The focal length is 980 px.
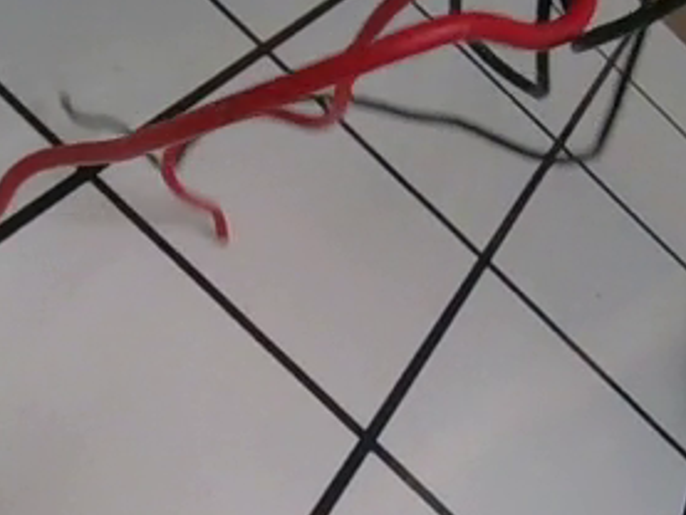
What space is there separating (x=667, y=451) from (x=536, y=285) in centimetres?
6.9

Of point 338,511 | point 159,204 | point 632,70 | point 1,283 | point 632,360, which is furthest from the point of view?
point 632,70

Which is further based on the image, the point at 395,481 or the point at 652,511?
the point at 652,511

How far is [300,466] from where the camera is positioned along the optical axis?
9.26 inches

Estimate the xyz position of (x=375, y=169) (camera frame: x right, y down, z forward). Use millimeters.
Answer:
(10, -28, 326)

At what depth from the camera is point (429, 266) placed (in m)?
0.31

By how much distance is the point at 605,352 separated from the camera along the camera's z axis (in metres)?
0.34

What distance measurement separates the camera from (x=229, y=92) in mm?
304

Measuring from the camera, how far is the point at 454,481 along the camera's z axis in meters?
0.26

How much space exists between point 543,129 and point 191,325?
0.22 meters

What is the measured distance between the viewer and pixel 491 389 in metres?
0.30

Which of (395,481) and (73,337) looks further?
(395,481)

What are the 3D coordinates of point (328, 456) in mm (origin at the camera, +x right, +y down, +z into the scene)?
(-4, 50, 242)

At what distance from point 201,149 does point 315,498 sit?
10.7 cm

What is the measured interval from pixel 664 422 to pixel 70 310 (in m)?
0.21

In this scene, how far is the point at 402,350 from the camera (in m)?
0.28

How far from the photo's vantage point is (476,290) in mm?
321
